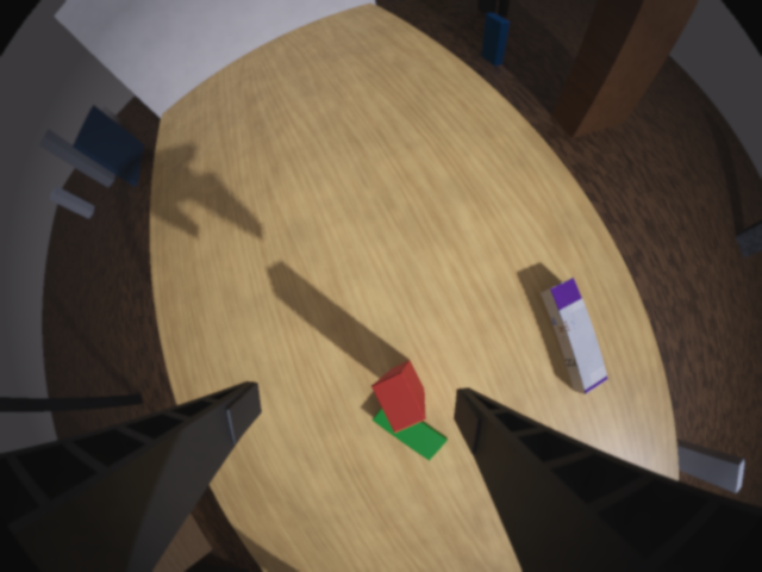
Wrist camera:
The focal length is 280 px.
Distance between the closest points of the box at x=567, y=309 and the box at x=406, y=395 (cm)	16.0
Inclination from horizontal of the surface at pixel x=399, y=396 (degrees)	0
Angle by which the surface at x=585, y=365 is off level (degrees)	1
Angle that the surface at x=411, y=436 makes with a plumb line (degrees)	90
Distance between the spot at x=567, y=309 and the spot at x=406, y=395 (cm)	20.1
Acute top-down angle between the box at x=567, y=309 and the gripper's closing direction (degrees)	70
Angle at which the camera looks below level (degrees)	76
